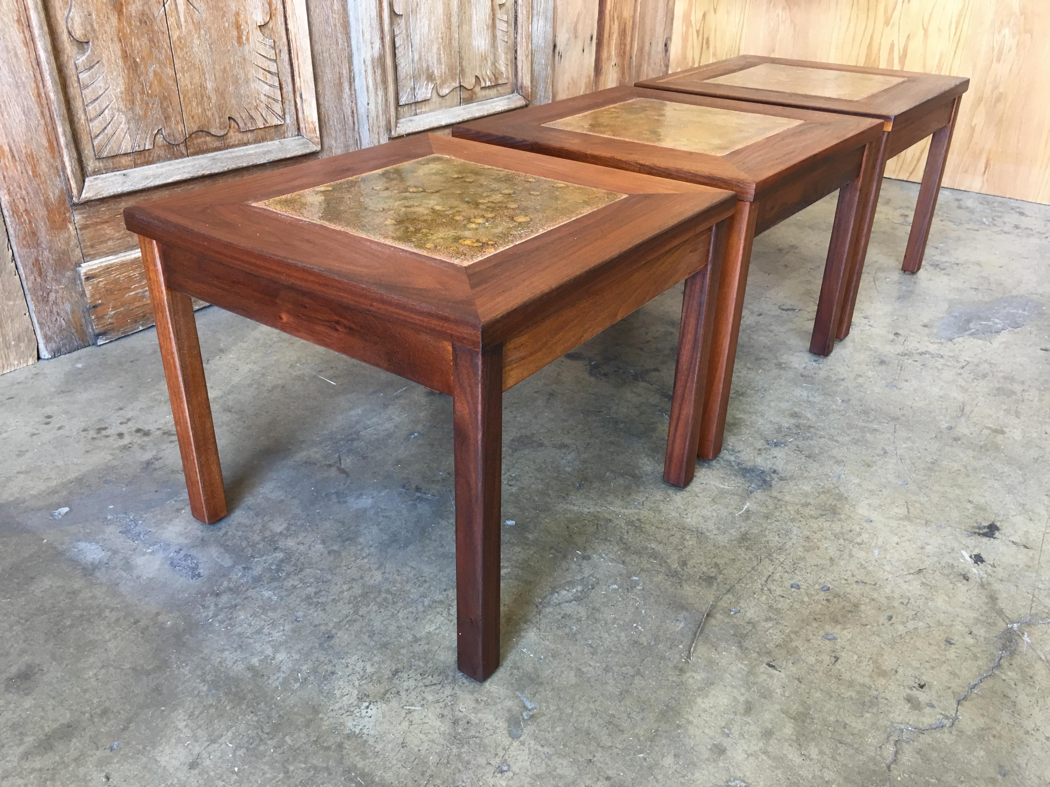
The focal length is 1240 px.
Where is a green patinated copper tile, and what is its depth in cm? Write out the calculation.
Position in the image: (444, 206)
Opposite edges: (261, 206), (620, 196)
Apparent size = √((620 - 261)² + (206 - 196)²) = 359 px
True size ≈ 44.4 cm
Distance from the camera = focal length · true size / apparent size = 1240 · 44.4 / 359 = 153.4 cm
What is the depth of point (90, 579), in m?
1.610
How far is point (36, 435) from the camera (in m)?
1.933
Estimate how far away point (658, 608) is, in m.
1.570
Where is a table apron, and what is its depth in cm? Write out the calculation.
Position in the image: (313, 319)
Opposite edges: (164, 262), (449, 369)
Apparent size = √((449 - 164)² + (369 - 262)²) = 304 px
True size ≈ 34.7 cm
Distance from the camera = focal length · true size / apparent size = 1240 · 34.7 / 304 = 141.5 cm
